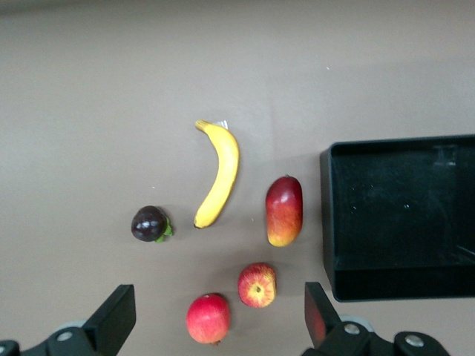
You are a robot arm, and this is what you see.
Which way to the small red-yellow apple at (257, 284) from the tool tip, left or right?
right

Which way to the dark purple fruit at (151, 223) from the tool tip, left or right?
left

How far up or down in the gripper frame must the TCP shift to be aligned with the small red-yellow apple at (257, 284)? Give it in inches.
down: 5.3

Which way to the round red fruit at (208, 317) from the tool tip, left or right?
left

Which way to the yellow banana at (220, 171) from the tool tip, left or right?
left

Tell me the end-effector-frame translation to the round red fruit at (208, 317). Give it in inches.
left: 1.7 / down: 7.7 / forward: 11.9

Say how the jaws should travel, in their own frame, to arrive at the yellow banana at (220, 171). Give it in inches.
left: 0.9 / up: 2.0 / forward: 13.1

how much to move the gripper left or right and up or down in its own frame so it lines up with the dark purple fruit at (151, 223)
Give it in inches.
left: 5.4 / down: 1.4

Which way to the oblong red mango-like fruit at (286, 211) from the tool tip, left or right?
right

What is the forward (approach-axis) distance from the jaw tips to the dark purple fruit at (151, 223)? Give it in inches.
12.3

